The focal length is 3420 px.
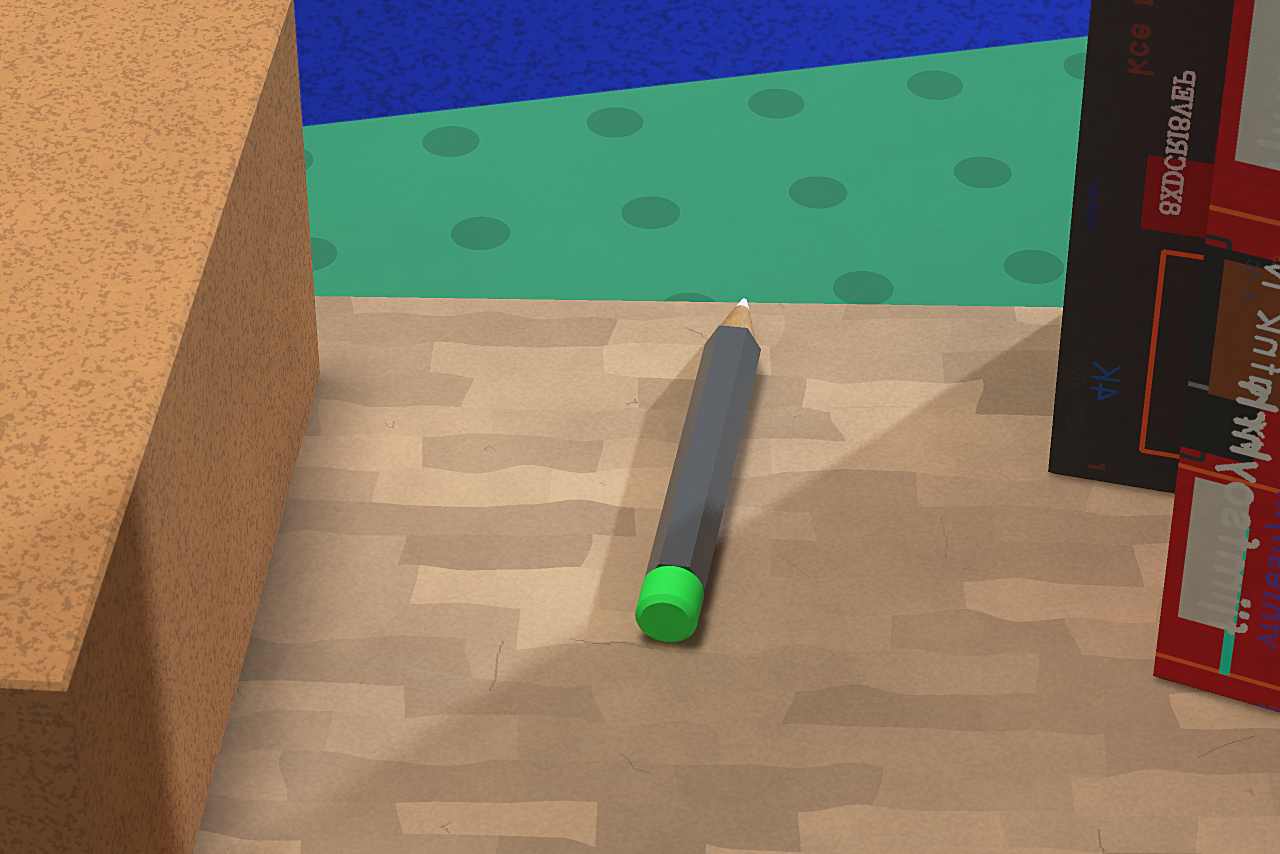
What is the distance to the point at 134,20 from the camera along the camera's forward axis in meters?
0.554

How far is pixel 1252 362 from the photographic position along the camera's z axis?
1.649 feet

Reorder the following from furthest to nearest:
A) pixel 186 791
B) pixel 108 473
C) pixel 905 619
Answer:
pixel 905 619, pixel 186 791, pixel 108 473

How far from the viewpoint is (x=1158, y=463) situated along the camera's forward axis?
57.9cm

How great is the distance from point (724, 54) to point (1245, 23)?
1.435 m

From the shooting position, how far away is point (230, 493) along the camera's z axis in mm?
529

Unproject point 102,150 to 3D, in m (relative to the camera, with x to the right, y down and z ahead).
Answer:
(-0.082, -0.042, 0.523)

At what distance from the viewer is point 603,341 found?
2.030ft

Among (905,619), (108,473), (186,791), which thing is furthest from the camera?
(905,619)

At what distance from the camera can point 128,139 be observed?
525 mm

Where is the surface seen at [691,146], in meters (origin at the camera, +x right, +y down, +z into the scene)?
(0.010, -0.055, 0.674)

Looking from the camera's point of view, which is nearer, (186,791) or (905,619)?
(186,791)

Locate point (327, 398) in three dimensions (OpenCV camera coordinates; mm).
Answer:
(-55, -5, 605)

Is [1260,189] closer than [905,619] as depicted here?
Yes

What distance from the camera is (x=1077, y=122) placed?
2.235 ft

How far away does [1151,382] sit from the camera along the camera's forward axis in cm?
57.0

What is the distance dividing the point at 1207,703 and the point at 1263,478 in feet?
0.149

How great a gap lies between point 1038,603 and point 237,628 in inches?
5.14

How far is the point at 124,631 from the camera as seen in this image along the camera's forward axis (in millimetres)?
457

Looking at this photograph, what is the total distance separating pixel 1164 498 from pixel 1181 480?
62mm

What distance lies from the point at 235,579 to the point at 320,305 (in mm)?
102

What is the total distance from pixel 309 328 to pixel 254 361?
5.2cm
